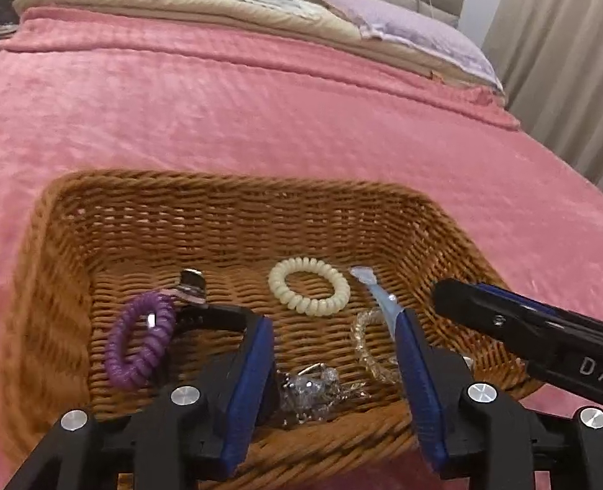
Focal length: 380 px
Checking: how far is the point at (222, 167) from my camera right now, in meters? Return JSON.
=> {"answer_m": 0.378}
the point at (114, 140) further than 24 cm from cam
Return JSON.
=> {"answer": true}
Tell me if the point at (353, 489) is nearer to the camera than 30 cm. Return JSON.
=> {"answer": true}
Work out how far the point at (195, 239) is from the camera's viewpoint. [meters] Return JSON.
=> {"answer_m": 0.247}
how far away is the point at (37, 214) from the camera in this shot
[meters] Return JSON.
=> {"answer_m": 0.170}
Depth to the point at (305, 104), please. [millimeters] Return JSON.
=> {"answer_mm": 620}
